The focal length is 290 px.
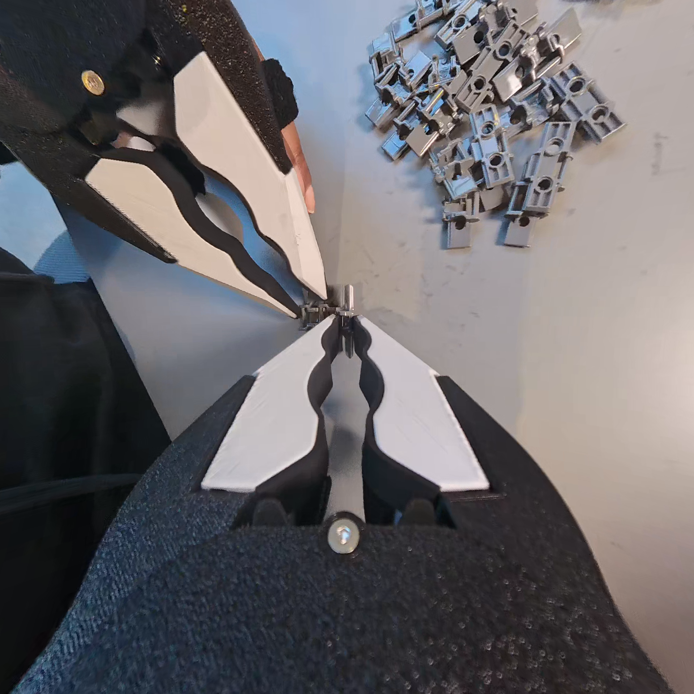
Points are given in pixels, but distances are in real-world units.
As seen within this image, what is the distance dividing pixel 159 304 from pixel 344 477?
0.181 m

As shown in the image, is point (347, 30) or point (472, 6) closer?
point (472, 6)

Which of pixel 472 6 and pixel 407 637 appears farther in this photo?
pixel 472 6

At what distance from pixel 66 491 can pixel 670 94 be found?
344mm

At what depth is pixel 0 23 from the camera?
0.082 m

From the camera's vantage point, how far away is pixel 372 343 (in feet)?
0.364

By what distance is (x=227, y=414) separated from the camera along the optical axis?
0.081 meters

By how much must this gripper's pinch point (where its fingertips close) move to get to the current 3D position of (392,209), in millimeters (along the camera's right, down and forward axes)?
(25, -60, 6)

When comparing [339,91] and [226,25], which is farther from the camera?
[339,91]

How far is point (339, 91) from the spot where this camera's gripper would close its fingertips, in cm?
13.5

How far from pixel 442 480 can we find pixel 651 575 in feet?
0.455

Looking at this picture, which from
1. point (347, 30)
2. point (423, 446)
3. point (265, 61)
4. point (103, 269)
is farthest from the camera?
point (103, 269)

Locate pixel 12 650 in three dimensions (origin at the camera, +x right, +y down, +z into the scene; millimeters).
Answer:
(-151, 137, 132)

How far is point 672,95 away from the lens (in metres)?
0.120

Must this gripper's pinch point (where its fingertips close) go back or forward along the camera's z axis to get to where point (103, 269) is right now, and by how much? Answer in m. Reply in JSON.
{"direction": "forward", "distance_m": 0.084}

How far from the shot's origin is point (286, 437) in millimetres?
74

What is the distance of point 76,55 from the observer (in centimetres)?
8.7

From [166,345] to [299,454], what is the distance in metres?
0.191

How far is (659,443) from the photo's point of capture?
0.399 ft

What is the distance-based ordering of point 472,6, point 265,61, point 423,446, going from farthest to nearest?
point 472,6
point 265,61
point 423,446

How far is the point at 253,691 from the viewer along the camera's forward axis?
36 mm

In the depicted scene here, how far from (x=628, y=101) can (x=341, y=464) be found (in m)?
0.217

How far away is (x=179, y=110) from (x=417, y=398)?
12.4 cm

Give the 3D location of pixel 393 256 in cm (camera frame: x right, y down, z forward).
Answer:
(2.5, -5.0, 15.9)

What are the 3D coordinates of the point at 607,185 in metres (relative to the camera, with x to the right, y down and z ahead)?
(0.114, -0.070, 0.127)

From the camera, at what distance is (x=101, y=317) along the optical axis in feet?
0.769

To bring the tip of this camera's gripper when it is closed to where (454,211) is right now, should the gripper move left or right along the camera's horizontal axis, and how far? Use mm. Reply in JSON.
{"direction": "right", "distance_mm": 52}
